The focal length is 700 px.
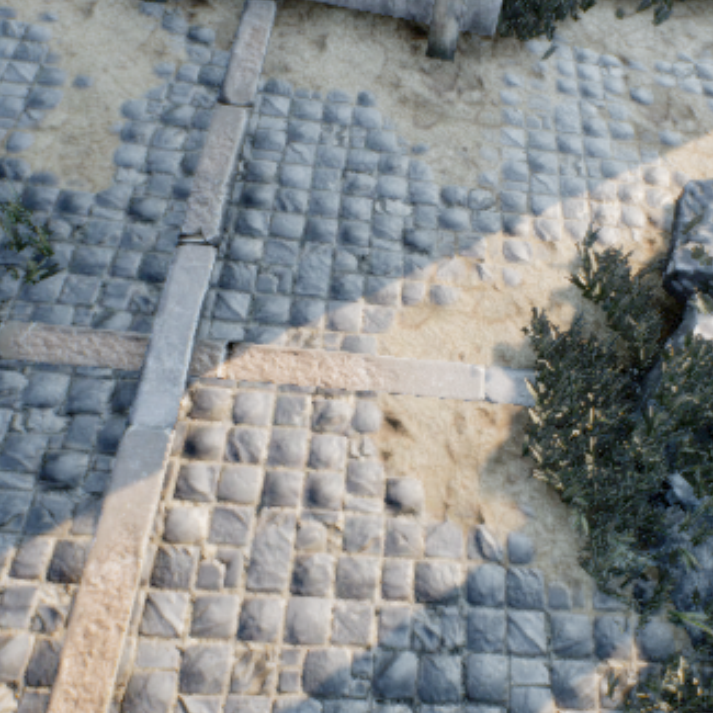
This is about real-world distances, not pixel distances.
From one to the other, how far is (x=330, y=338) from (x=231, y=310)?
70 cm

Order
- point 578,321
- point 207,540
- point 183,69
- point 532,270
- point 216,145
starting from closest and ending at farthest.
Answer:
point 207,540 → point 578,321 → point 532,270 → point 216,145 → point 183,69

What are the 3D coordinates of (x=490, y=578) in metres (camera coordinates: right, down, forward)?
(0.81, 1.30, 4.09)

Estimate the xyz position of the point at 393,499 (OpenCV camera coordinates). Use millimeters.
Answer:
(254, 868, 4311)

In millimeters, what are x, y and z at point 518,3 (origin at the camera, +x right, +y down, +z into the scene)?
(1579, -3386, 6518)

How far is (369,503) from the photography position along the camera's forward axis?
429 cm

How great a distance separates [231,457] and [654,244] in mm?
3620

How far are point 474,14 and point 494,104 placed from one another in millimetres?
1001

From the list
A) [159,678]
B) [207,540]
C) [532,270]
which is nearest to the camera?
[159,678]

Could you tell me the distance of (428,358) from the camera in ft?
15.8

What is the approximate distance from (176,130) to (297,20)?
1.72 meters

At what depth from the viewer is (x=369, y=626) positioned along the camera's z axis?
13.0ft

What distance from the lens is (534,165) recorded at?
18.8ft

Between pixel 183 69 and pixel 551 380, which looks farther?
pixel 183 69

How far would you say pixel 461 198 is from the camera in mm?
5525

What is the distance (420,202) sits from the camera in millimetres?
5484

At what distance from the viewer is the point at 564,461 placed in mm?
4291

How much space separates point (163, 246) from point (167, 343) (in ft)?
2.76

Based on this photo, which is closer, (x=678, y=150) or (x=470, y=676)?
(x=470, y=676)

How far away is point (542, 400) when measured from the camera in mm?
4581

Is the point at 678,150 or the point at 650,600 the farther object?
the point at 678,150

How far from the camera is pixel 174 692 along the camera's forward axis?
3.80 m

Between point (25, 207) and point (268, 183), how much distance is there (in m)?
1.67
